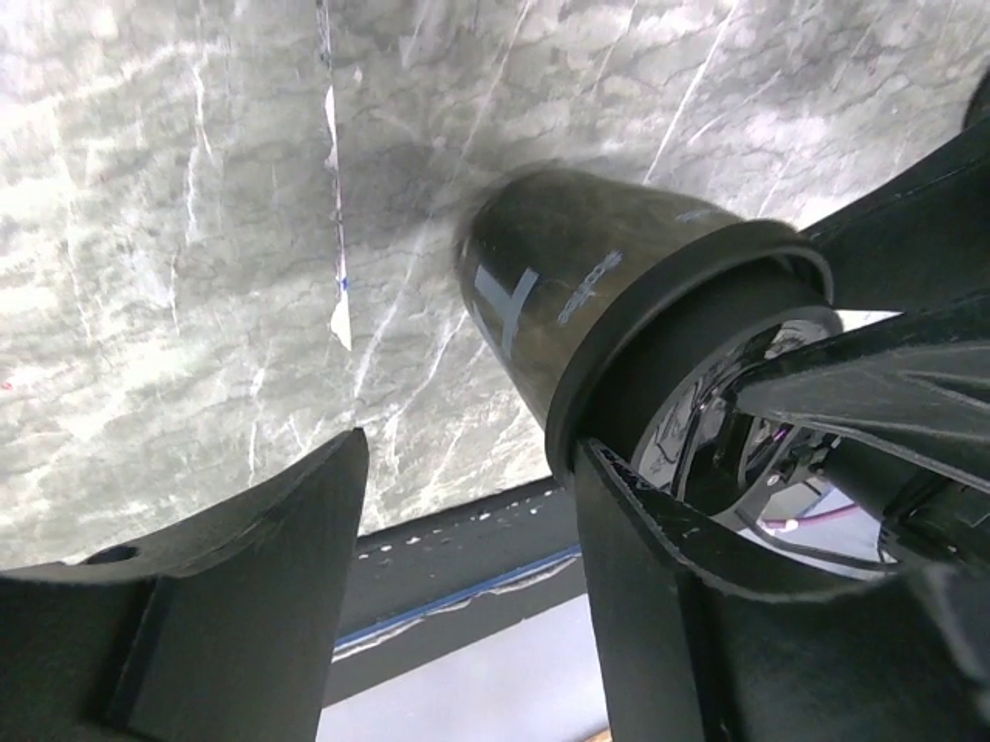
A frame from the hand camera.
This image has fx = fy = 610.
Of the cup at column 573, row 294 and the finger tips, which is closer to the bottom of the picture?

the finger tips

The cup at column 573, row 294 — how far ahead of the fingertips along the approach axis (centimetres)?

2.9 centimetres

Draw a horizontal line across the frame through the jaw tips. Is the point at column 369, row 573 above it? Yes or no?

no

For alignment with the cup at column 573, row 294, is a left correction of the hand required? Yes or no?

no

